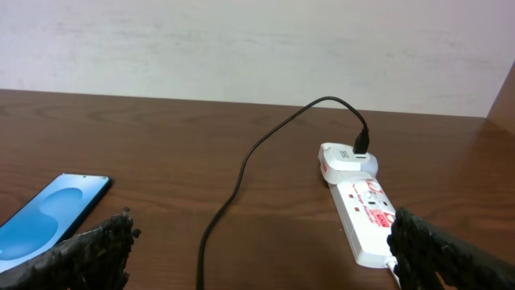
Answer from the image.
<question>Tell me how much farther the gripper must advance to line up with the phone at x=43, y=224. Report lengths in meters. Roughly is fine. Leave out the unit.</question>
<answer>0.14</answer>
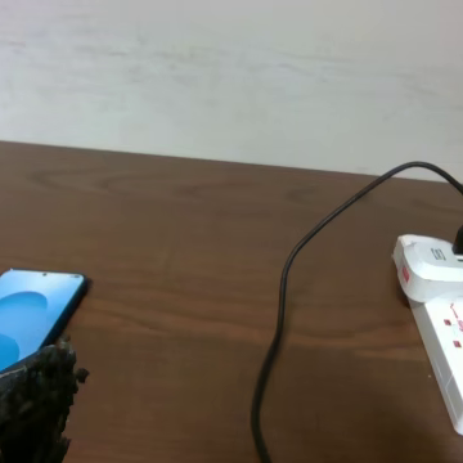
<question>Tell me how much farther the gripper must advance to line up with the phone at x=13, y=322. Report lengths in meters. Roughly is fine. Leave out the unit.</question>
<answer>0.18</answer>
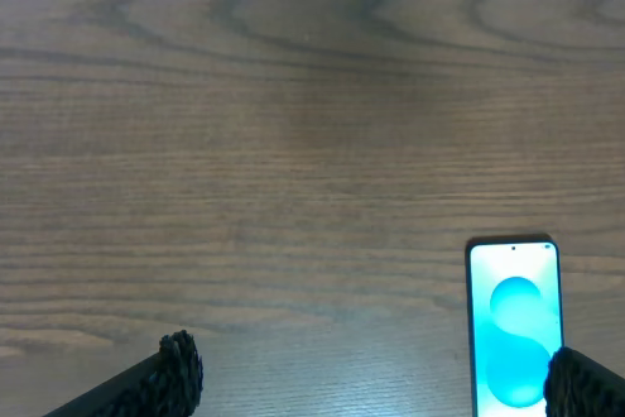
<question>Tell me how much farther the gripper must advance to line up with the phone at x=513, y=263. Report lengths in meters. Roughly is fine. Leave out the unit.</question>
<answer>0.21</answer>
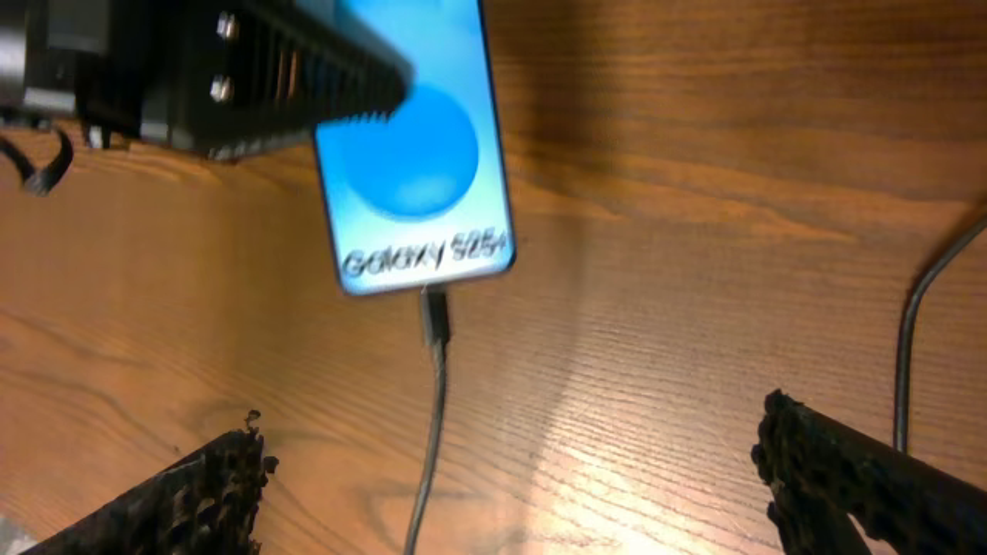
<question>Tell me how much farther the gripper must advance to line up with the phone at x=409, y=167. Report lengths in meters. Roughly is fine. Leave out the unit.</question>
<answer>0.12</answer>
